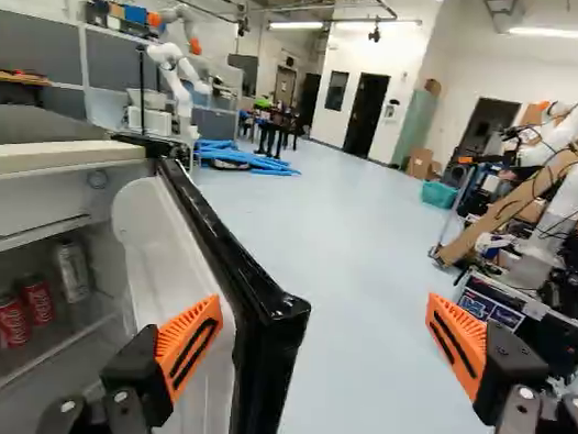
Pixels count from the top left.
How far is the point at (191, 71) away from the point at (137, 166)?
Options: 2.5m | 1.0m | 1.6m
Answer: 2.5m
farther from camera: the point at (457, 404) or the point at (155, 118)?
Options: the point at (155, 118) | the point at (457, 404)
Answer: the point at (155, 118)
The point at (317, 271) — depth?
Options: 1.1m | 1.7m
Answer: 1.7m
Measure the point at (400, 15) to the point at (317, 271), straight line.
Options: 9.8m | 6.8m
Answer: 6.8m
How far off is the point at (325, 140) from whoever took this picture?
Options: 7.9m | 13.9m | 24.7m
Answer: 7.9m
